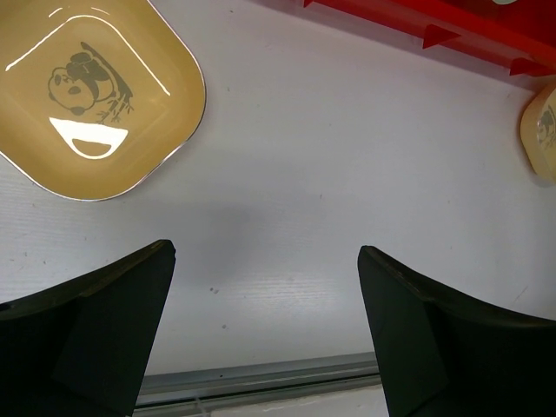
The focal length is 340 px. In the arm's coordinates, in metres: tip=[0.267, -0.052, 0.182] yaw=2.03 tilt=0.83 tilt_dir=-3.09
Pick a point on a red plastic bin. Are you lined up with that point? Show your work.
Red plastic bin: pixel (512, 35)
Going straight down, the gripper lands at: (196, 206)
Offset right in the picture ≈ 0.281 m
Offset up in the picture ≈ 0.159 m
Picture right, in the arm's axes = (cos(yaw), sin(yaw)) = (cos(2.03), sin(2.03)) = (-0.443, 0.896)
Picture up, in the arm's axes = (-sin(yaw), cos(yaw)) = (-0.896, -0.443)
Move = offset right × picture right + offset up × picture up = 0.281 × (-0.443, 0.896) + 0.159 × (-0.896, -0.443) = (-0.267, 0.181) m
New position = tip + move = (0.267, -0.052) + (-0.267, 0.181) = (0.000, 0.129) m
Distance to move = √((-0.267)² + 0.181²) = 0.323 m
Lined up (within 0.02 m)? 0.323 ≥ 0.02, so no
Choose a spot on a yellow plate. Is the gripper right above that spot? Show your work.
Yellow plate: pixel (102, 95)
Going straight down, the gripper lands at: (196, 206)
Offset right in the picture ≈ -0.070 m
Offset up in the picture ≈ 0.088 m
Picture right, in the arm's axes = (cos(yaw), sin(yaw)) = (cos(2.03), sin(2.03)) = (-0.443, 0.896)
Picture up, in the arm's axes = (-sin(yaw), cos(yaw)) = (-0.896, -0.443)
Move = offset right × picture right + offset up × picture up = -0.070 × (-0.443, 0.896) + 0.088 × (-0.896, -0.443) = (-0.048, -0.102) m
New position = tip + move = (0.267, -0.052) + (-0.048, -0.102) = (0.219, -0.154) m
Distance to move = √((-0.048)² + (-0.102)²) = 0.113 m
Lined up (within 0.02 m)? 0.113 ≥ 0.02, so no
